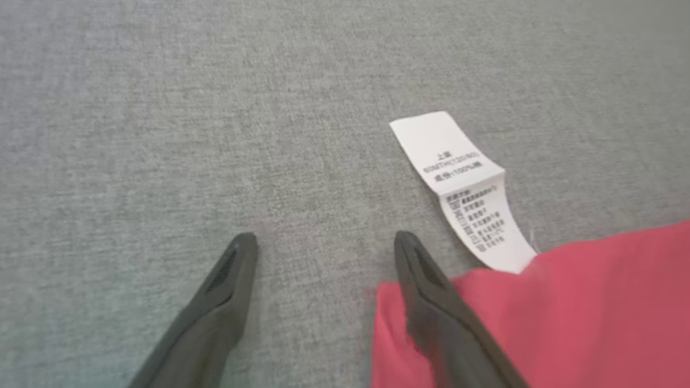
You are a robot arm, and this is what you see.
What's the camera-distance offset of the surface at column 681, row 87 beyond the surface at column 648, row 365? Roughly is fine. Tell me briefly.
9 centimetres.
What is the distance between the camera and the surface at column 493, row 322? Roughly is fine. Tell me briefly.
10 centimetres.
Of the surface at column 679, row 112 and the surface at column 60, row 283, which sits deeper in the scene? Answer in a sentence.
The surface at column 679, row 112, it's more distant.
